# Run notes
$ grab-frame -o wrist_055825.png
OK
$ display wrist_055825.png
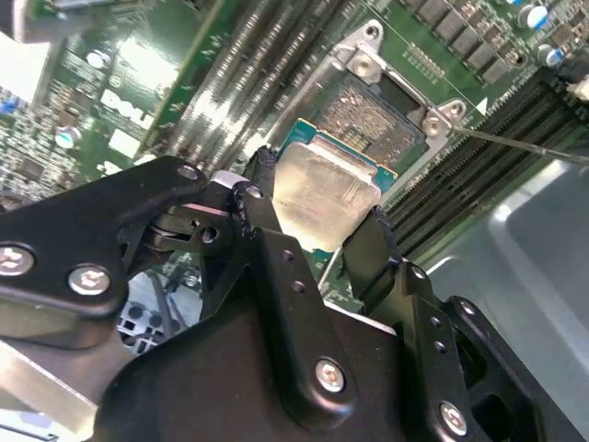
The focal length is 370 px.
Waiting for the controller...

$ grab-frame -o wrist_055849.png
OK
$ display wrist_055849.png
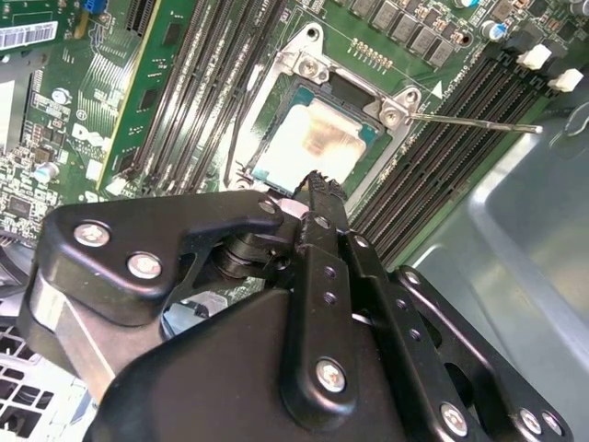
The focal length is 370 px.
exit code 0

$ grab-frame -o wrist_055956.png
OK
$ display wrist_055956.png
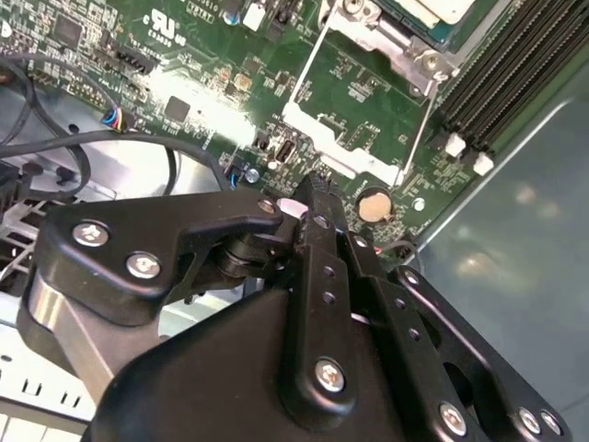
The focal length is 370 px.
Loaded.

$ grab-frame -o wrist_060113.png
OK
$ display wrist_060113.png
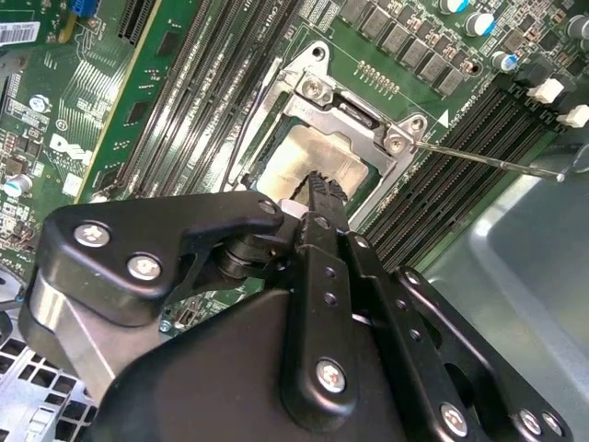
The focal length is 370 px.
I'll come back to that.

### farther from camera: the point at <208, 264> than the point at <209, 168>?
no

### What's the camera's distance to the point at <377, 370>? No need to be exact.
8 cm

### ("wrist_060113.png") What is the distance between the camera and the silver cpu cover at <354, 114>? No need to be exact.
16 cm

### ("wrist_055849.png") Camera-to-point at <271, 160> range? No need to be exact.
19 cm

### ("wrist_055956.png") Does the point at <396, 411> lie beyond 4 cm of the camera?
yes

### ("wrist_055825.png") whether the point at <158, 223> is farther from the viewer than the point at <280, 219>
no

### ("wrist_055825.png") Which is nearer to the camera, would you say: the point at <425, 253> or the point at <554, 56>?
the point at <554, 56>

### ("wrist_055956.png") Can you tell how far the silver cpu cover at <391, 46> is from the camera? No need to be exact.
17 cm

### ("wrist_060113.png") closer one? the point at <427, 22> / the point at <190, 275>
the point at <190, 275>

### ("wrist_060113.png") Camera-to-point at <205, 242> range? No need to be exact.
9 cm

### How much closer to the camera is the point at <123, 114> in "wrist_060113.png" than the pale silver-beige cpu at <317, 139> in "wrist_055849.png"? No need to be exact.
4 cm

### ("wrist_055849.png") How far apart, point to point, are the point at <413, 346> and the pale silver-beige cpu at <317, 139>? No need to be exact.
12 cm

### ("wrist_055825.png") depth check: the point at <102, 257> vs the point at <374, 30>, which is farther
the point at <374, 30>

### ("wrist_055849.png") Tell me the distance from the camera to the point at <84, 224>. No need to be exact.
7 cm

